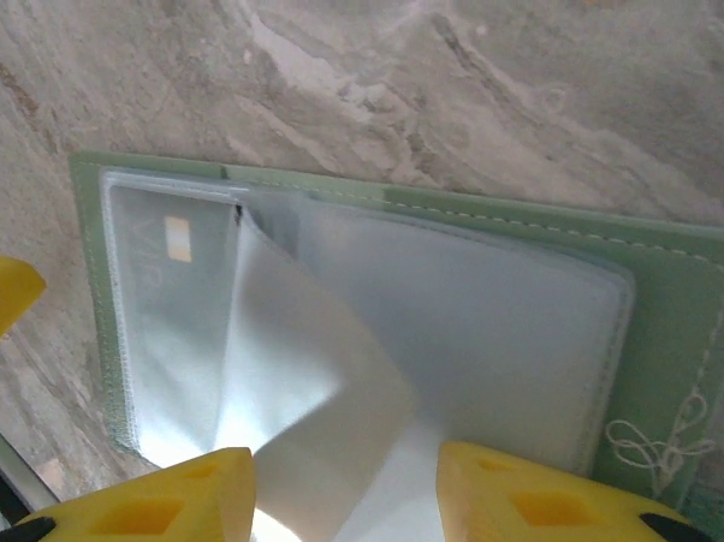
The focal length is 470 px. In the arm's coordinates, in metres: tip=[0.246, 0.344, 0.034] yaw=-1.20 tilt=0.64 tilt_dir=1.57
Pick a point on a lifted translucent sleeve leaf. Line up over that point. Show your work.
Lifted translucent sleeve leaf: at (303, 385)
Spot straight below the gripper: (370, 445)
Gap right in the image ~ -0.016 m
Gap up in the image ~ 0.012 m
Image right, in the arm's axes = (cos(yaw), sin(yaw)) = (cos(-1.20), sin(-1.20)) = (0.362, -0.932)
Image up, in the arm's axes = (-sin(yaw), cos(yaw)) = (0.932, 0.362)
Move = gap right * image right + gap up * image up = -0.016 * (0.362, -0.932) + 0.012 * (0.932, 0.362) = (0.005, 0.019) m
Goal = tip + move = (0.246, 0.344) + (0.005, 0.019) = (0.251, 0.363) m
Distance to move = sqrt(0.005**2 + 0.019**2) = 0.01965 m
Lined up already (within 0.02 m)? 0.01965 < 0.02, so yes
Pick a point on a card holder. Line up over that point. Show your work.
Card holder: at (665, 349)
Spot straight below the gripper: (370, 445)
Gap right in the image ~ 0.050 m
Gap up in the image ~ 0.029 m
Image right, in the arm's axes = (cos(yaw), sin(yaw)) = (cos(-1.20), sin(-1.20)) = (0.362, -0.932)
Image up, in the arm's axes = (-sin(yaw), cos(yaw)) = (0.932, 0.362)
Move = gap right * image right + gap up * image up = 0.050 * (0.362, -0.932) + 0.029 * (0.932, 0.362) = (0.045, -0.036) m
Goal = tip + move = (0.246, 0.344) + (0.045, -0.036) = (0.291, 0.308) m
Distance to move = sqrt(0.045**2 + (-0.036)**2) = 0.058 m
Lined up already (within 0.02 m)? 0.058 >= 0.02, so no
